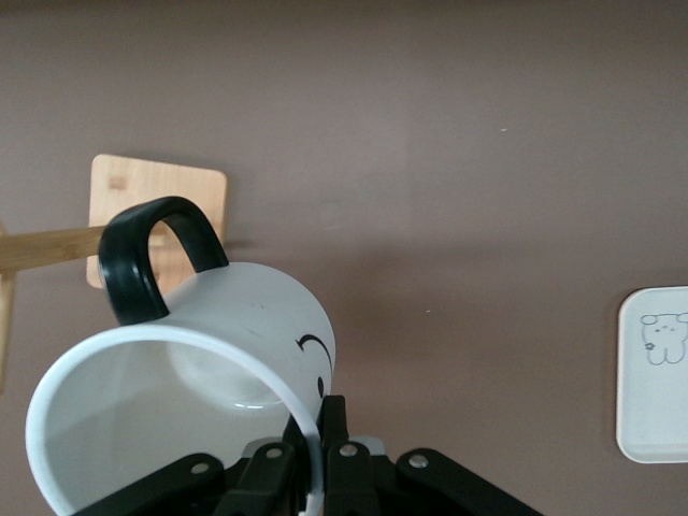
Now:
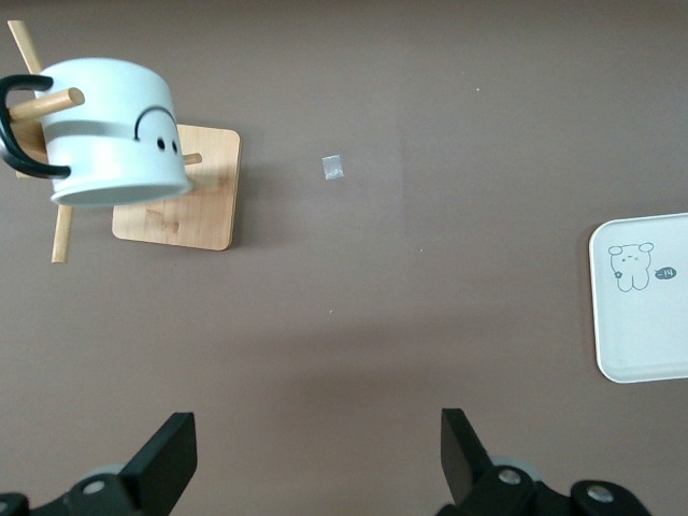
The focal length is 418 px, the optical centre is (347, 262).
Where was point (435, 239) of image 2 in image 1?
[445, 299]
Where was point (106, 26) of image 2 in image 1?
[72, 42]
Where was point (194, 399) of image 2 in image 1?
hidden
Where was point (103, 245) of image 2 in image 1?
[79, 292]
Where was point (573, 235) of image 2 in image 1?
[601, 302]
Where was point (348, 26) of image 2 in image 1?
[354, 49]
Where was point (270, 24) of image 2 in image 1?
[262, 44]
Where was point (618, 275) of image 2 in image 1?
[650, 347]
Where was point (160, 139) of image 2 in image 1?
moved
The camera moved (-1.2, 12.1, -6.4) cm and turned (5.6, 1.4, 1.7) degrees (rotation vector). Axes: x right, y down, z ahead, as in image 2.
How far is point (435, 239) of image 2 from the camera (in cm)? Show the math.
In image 1: (445, 299)
Lens distortion: small
Corrected for the turn = (445, 299) rotated by (-5.6, -1.4, -1.7) degrees = (437, 338)
Shift in y = 338 - 239 = 99 px
Pixels from centre = 338 - 262 = 76 px
Depth = (focal length × move down - pixels from centre × move ahead) / shift = (418 × 12.1 - 76 × (-6.4)) / 99 = (5057.8 - (-486.4)) / 99 = 5544.2 / 99 = 56.0 cm
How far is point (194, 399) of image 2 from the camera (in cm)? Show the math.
In image 1: hidden, so can't triangulate
Depth ≈ 57.4 cm
